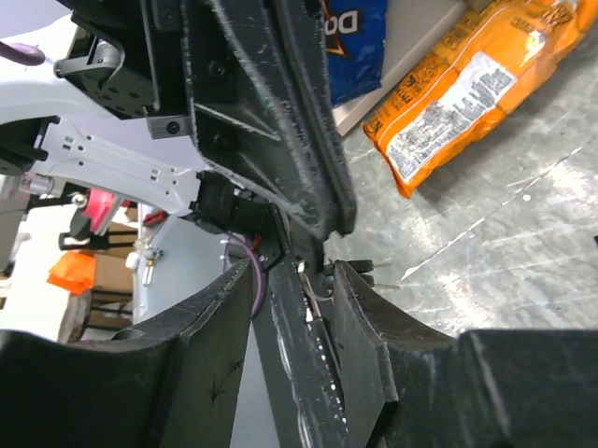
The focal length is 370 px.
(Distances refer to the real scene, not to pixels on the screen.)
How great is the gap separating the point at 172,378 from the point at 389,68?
1.666 ft

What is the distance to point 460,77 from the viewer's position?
1.302ft

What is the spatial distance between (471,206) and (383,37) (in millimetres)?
276

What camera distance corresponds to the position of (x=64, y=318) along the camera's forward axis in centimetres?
212.7

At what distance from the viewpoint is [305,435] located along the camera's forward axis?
1.485ft

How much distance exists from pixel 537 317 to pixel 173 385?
0.341 m

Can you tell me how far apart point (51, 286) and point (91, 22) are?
258.2 centimetres

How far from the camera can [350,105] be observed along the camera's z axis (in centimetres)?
53.0

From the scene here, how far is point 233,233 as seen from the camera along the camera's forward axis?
0.645m

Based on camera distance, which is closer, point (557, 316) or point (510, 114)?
point (557, 316)

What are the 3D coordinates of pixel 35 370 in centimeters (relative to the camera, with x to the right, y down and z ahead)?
(-2.7, 1.5, 3.6)

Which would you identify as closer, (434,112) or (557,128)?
(557,128)

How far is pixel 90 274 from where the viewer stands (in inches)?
86.94

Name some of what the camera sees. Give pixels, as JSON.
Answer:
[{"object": "black-headed keys", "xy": [363, 265]}]

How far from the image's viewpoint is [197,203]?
540 millimetres

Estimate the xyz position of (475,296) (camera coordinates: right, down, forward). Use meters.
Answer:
(0.166, 0.073, 0.358)

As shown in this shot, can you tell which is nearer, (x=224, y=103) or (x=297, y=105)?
(x=297, y=105)

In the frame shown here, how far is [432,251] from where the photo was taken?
0.404 meters
